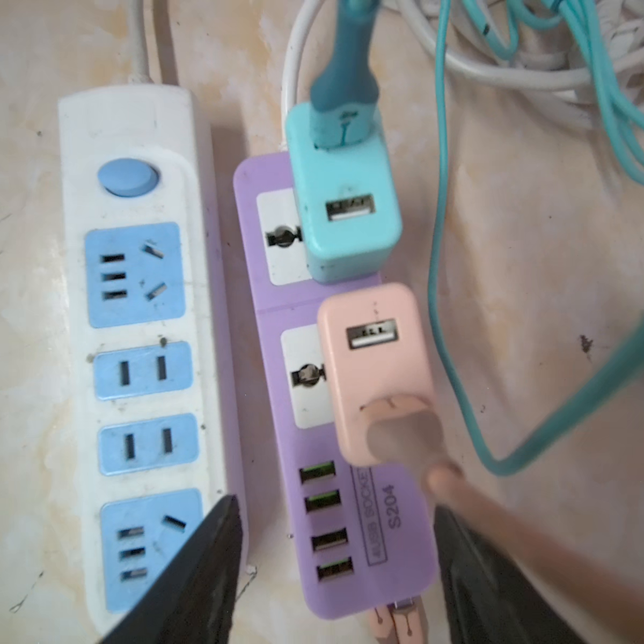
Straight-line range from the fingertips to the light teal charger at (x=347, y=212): 0.07 metres.
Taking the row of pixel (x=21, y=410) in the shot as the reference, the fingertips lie below it.
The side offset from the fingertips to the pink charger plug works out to 0.01 metres to the right.
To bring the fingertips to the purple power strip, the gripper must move 0.02 metres to the left, 0.03 metres up and 0.06 metres forward.
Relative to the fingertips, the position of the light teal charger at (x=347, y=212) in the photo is higher.
